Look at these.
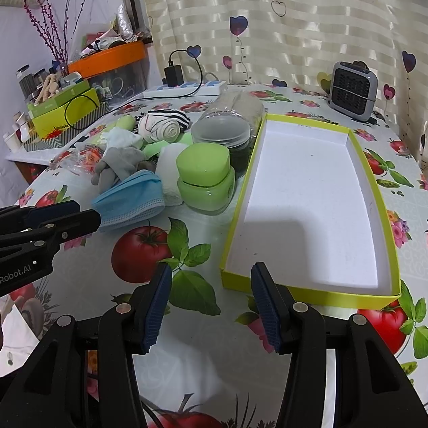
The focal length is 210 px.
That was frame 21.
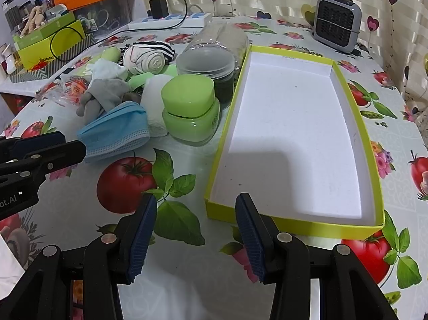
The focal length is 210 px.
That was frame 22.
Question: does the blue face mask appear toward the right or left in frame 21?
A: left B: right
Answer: A

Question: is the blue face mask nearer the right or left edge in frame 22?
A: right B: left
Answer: B

